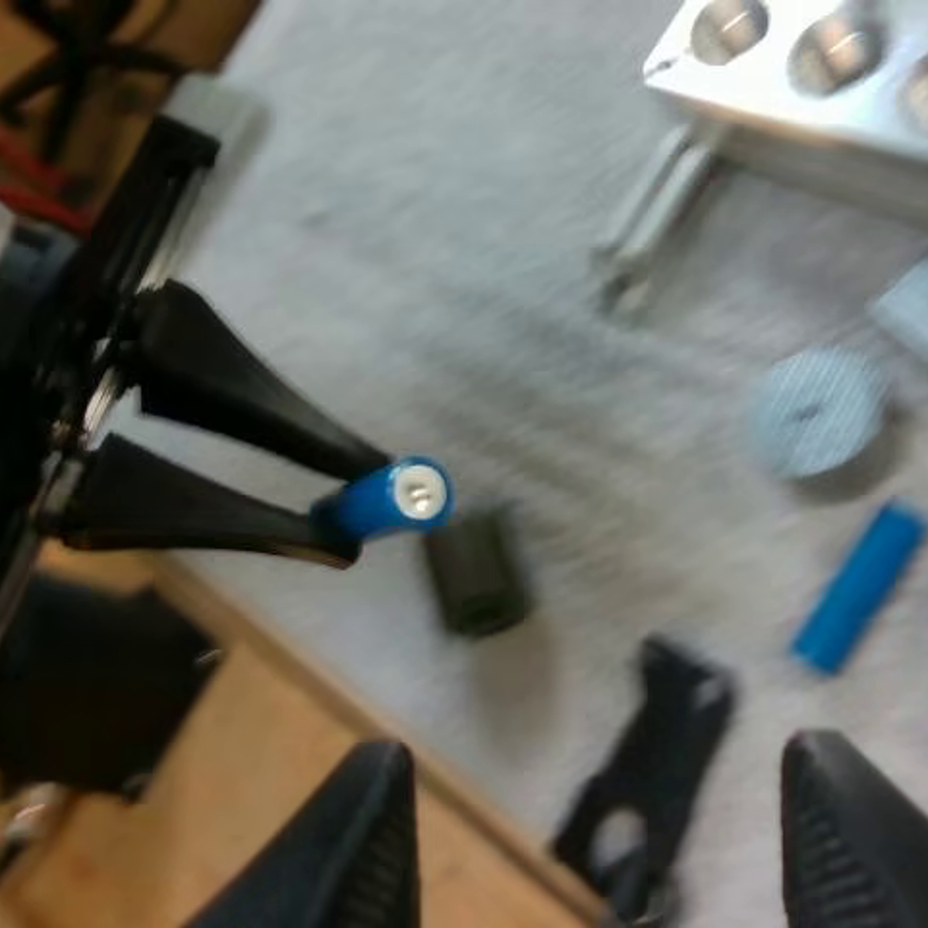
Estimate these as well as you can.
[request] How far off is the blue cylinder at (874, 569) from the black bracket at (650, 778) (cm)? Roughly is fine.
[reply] About 11 centimetres apart.
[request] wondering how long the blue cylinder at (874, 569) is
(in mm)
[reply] I'd say 63 millimetres.
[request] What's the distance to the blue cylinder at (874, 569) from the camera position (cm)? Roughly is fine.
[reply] I'd estimate 40 centimetres.
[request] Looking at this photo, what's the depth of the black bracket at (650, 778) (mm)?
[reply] Looks like 414 millimetres.
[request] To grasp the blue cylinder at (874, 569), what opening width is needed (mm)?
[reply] It's about 18 millimetres across.
